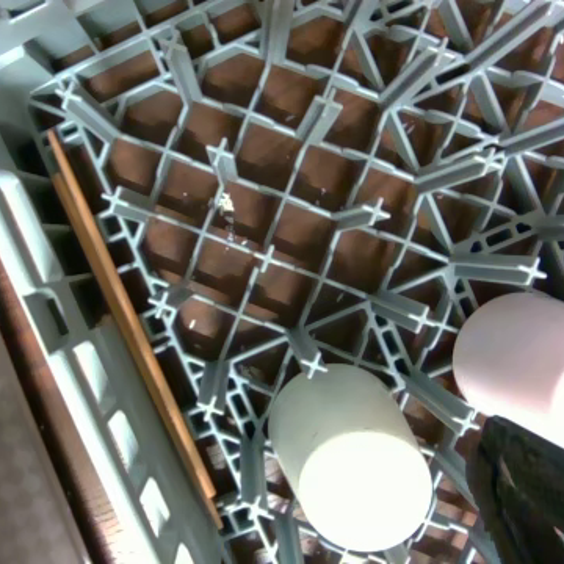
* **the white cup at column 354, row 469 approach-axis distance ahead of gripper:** 9 cm
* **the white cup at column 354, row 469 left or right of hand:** Right
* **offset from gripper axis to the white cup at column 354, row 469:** Right: 6 cm / down: 9 cm
